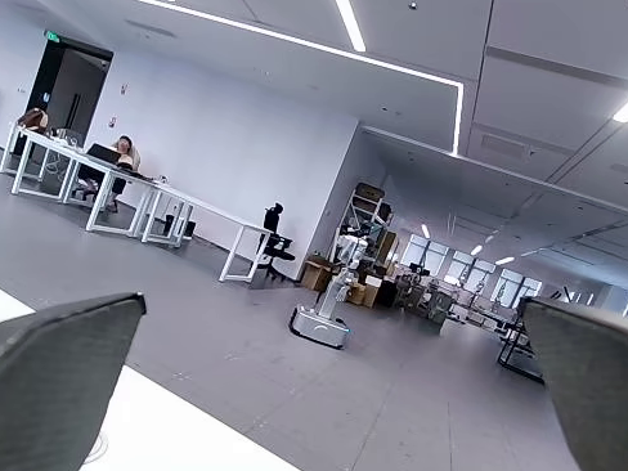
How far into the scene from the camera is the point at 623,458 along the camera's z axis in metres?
0.056

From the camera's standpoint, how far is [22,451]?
2.25 inches

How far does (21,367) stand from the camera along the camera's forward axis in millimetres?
57

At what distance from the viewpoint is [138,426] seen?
0.386 metres

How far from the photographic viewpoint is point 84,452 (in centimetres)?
7.3
